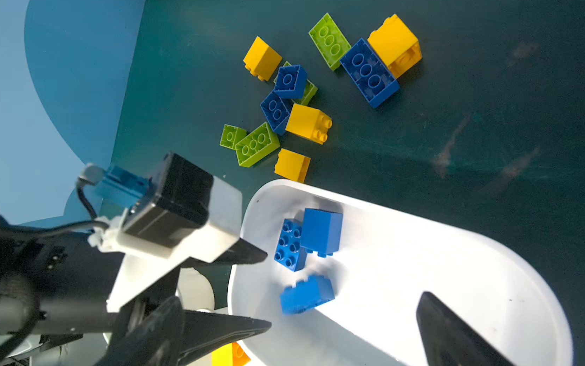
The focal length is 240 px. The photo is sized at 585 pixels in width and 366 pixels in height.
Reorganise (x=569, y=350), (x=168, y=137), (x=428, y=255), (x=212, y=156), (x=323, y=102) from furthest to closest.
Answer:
(x=168, y=137) > (x=212, y=156) > (x=323, y=102) > (x=428, y=255) > (x=569, y=350)

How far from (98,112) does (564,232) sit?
905 mm

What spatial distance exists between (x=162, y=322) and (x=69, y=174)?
0.804 m

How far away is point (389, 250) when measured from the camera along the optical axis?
0.232m

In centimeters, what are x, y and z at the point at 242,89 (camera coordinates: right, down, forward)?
(-8.0, -14.3, 38.2)

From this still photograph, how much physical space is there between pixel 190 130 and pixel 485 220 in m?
0.461

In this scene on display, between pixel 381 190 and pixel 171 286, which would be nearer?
pixel 171 286

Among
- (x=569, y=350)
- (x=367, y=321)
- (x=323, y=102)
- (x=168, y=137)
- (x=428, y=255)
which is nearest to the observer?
(x=569, y=350)

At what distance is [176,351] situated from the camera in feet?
0.307

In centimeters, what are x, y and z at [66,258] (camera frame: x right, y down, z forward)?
(-14.7, 4.6, 15.8)

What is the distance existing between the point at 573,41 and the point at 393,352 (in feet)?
0.916

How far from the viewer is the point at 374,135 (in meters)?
0.252

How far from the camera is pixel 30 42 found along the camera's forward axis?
539mm

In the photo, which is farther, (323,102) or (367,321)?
(323,102)

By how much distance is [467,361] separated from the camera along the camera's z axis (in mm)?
69

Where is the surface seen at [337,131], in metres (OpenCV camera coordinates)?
(0.054, -0.058, 0.279)

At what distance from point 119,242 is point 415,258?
0.751 feet

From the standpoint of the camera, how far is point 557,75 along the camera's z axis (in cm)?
17.5

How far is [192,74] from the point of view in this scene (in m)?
0.473

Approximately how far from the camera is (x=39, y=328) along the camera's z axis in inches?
6.41

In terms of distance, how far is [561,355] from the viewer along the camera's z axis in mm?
121

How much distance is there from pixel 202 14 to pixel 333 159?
42.6 centimetres

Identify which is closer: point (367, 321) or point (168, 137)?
point (367, 321)
